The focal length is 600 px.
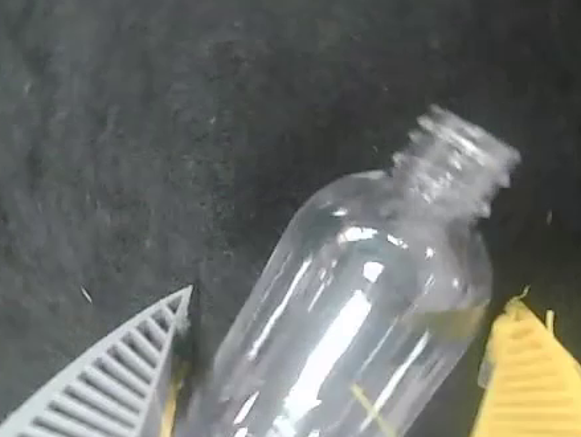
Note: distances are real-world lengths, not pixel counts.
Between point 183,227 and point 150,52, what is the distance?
39mm

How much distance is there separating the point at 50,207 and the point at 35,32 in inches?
1.53

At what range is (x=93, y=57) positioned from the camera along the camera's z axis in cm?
12.6

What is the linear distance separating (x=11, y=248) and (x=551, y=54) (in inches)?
4.98

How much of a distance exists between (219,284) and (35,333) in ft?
0.163

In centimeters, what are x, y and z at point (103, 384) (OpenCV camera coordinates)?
(-3.2, 2.8, 10.1)

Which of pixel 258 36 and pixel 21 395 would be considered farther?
pixel 21 395

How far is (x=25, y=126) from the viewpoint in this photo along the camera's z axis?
0.132m

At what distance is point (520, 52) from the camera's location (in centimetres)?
12.3

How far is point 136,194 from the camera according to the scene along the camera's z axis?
13.6 centimetres

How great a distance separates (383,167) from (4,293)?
0.317ft

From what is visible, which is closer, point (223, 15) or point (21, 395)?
point (223, 15)

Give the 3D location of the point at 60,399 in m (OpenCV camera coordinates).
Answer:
(-0.037, 0.029, 0.096)

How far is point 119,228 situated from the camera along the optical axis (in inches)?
5.47

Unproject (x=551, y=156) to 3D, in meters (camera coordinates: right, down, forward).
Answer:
(0.055, -0.013, 0.130)

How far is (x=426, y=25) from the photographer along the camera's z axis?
120mm

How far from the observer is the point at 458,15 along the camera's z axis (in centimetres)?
12.0

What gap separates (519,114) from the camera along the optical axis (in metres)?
0.127

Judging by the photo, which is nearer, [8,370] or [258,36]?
[258,36]

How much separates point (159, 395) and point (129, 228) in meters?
0.047

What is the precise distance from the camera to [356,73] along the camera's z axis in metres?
0.124
